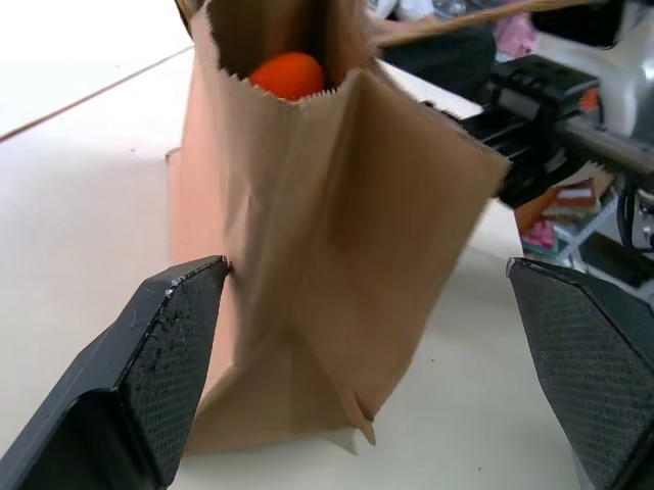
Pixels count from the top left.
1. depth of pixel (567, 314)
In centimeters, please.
I'd estimate 7.7 cm.
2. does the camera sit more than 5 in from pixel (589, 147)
yes
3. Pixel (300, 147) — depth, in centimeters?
Around 7.8 cm.
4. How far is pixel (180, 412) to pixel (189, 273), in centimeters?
Approximately 2.6 cm.
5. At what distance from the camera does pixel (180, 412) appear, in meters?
Maybe 0.071 m.
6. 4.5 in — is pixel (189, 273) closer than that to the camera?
yes
